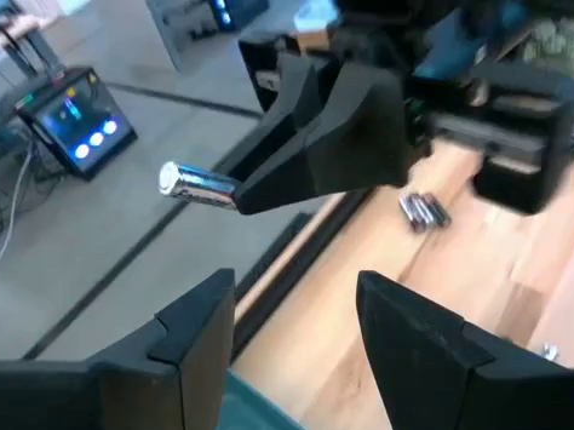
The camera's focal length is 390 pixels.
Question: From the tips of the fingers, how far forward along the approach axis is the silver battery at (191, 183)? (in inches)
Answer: 2.1

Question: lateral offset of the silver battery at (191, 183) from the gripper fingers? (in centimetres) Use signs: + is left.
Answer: 3.9

